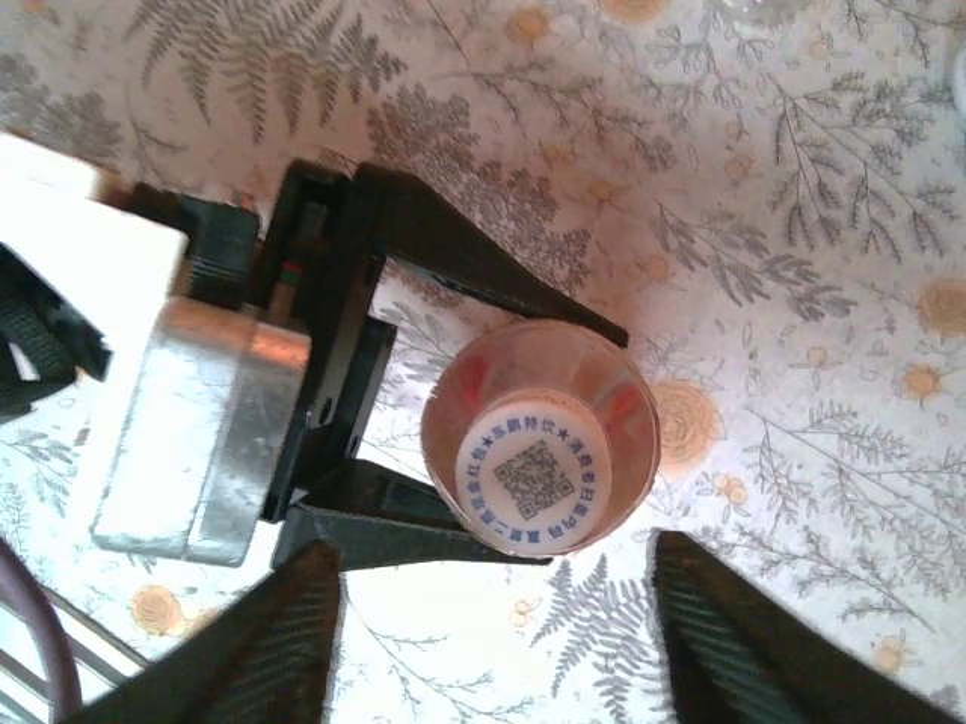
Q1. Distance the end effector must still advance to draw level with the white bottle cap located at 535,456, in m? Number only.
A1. 0.018

